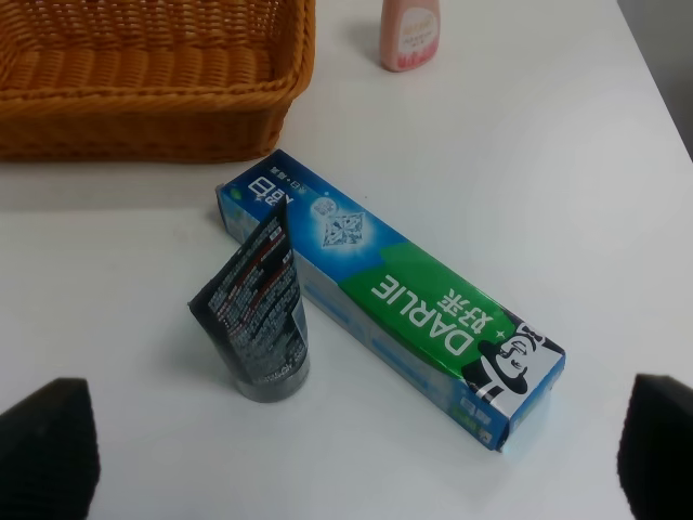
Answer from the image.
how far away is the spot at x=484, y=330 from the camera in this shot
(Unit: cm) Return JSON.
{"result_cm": 37.2}
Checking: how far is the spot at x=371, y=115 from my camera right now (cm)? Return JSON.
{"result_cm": 54.0}
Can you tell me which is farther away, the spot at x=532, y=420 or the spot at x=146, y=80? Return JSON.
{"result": "spot at x=146, y=80"}
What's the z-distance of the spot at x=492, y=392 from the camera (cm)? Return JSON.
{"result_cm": 35.0}
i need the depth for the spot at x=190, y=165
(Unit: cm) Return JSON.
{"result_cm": 50.7}
